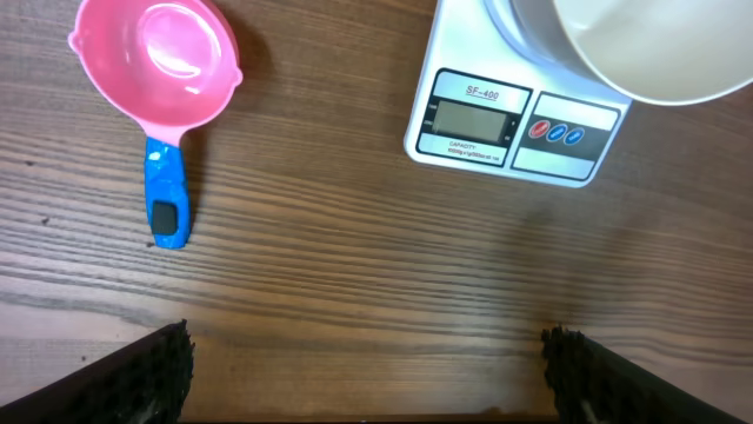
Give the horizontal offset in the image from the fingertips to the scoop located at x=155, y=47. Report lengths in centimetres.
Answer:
Should be 12.4 cm to the left.
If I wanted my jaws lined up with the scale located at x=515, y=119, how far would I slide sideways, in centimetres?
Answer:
Something like 9.4 cm to the right.
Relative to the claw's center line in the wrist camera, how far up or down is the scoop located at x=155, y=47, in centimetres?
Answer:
The scoop located at x=155, y=47 is 6.2 cm up.
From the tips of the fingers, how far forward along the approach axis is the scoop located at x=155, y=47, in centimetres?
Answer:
The scoop located at x=155, y=47 is 16.1 cm ahead.
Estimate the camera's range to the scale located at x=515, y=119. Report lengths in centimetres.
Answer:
I'd estimate 25.6 cm.
